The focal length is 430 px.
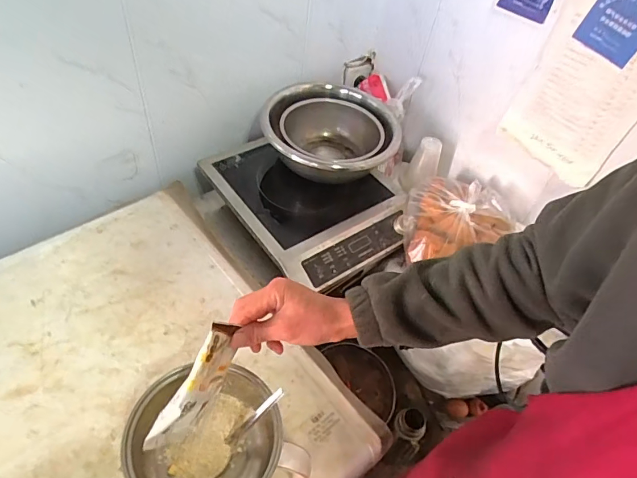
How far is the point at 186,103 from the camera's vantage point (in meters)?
0.935

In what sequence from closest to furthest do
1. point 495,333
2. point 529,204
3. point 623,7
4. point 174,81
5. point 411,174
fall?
point 495,333 → point 623,7 → point 174,81 → point 529,204 → point 411,174

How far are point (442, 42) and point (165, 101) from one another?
62.4 cm

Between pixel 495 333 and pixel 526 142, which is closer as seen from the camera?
pixel 495 333

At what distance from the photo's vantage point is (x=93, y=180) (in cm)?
92.6

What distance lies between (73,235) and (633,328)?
2.777 feet

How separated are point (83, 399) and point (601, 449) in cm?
63.6

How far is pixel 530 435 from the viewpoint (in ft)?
1.079

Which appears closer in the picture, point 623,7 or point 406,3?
point 623,7

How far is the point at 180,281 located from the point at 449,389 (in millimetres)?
539

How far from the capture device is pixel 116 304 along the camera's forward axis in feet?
2.394

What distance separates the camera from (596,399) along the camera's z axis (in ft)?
0.933

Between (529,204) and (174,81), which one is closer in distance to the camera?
(174,81)

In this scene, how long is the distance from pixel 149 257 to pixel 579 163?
820mm

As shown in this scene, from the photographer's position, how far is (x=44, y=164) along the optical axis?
0.835m

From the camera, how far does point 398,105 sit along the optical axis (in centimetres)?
102.7

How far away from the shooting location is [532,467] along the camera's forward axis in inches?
12.18

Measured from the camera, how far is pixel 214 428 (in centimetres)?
55.6

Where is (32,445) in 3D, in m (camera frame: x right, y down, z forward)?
(-0.384, 0.276, 0.579)

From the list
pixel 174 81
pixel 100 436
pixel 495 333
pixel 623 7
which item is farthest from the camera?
pixel 174 81

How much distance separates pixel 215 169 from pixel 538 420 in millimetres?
794

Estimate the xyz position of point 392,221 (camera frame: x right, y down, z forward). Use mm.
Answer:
(158, -39, 938)

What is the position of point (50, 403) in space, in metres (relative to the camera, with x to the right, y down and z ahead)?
(-0.384, 0.235, 0.618)
